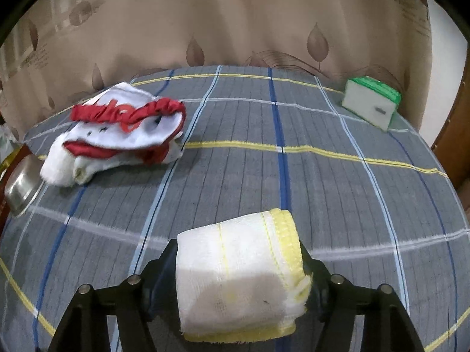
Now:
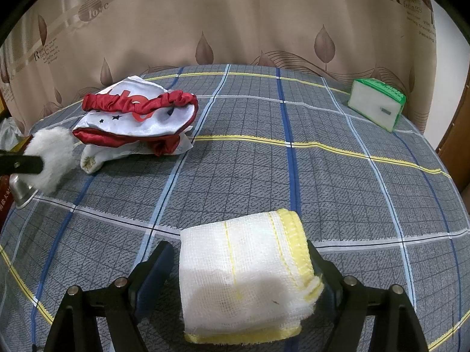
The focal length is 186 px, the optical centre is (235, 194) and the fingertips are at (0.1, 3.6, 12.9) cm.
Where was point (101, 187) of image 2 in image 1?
[93, 198]
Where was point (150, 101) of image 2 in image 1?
[136, 110]
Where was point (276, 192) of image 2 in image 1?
[267, 200]
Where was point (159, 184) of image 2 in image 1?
[149, 195]
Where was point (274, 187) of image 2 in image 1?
[264, 196]
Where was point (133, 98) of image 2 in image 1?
[120, 108]
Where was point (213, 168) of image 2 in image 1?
[203, 177]
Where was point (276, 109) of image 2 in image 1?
[267, 112]
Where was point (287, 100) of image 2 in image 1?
[279, 102]
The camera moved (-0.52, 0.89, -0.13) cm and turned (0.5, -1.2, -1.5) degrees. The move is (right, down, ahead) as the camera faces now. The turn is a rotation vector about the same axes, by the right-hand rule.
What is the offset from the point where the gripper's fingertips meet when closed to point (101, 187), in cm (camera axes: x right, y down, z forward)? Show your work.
Match in image 1: (93, 198)
Lens distortion: too large to triangulate
Depth ~ 15.4 cm
Right of the camera ~ -13.7 cm
Down from the camera ~ -0.8 cm
From the fingertips = (right, down, depth) - fingertips = (-13.7, -0.8, 15.4) - (0.1, 3.6, 12.9) = (-13.8, -4.4, 2.5) cm
Is that point where the fingertips would close? no
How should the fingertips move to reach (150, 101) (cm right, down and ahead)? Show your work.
Match in image 1: (136, 110)
Lens distortion: too large to triangulate
Depth ~ 14.3 cm
Right of the camera ~ -7.9 cm
Down from the camera ~ -8.7 cm
From the fingertips = (right, down, depth) - fingertips = (-7.9, -8.7, 14.3) - (0.1, 3.6, 12.9) = (-8.0, -12.3, 1.4) cm
Is that point where the fingertips would close? no
